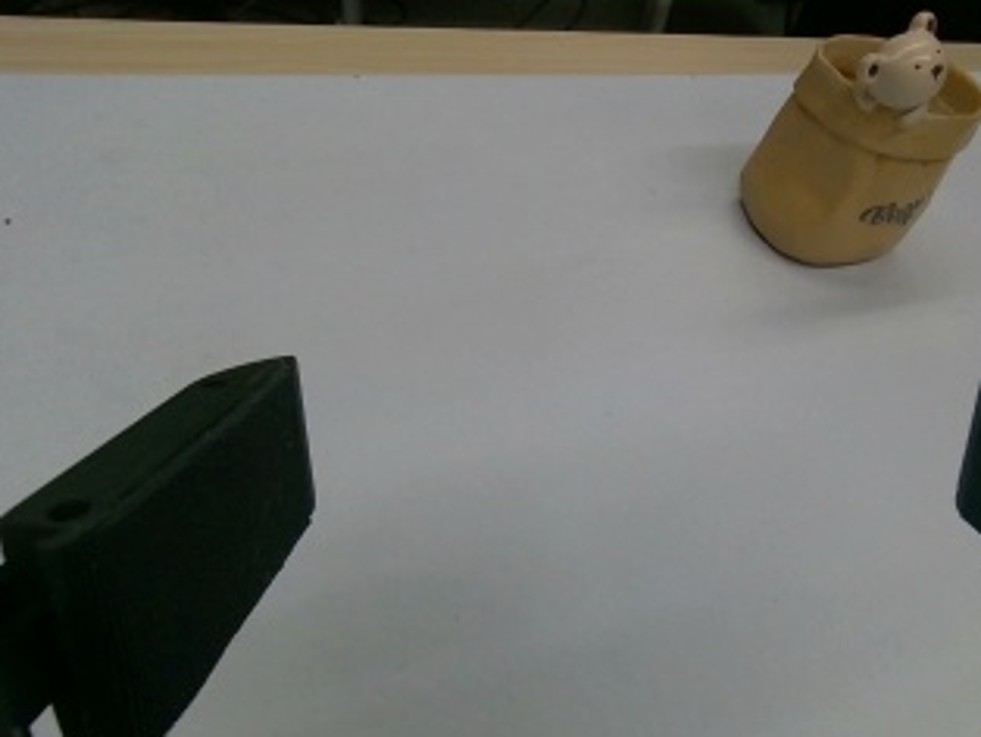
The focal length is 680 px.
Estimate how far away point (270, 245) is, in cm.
25.0
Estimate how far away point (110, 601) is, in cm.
5.6
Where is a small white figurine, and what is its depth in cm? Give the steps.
Pixel: (901, 70)
Endpoints: (888, 42), (931, 99)
Size in pixels = √((931 − 888)² + (99 − 42)²) = 71 px
True size ≈ 2.6 cm
Distance = focal length × true size / size in pixels = 680 × 2.6 / 71 = 24.9 cm
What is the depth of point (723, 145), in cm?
36.7
